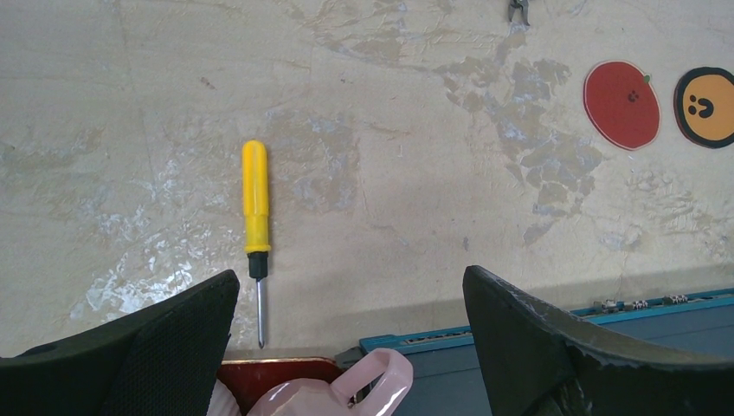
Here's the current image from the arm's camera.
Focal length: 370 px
Input: Say the depth of the yellow screwdriver at (x=255, y=203). Answer in cm. Round it. Number only.
Output: 26
Input: How far ahead, along the approach direction, is the red coaster at (x=620, y=100) from the gripper fingers (cm)? Round it. Number only.
Output: 23
Input: Looking at this frame, should the TCP go left to align with the yellow screwdriver at (x=255, y=203)? (yes/no)
Output: yes
Input: How far should you strafe to line up with the pink cup handle at (x=393, y=389) (cm)? Round it. Number only. Positive means right.
Output: 2
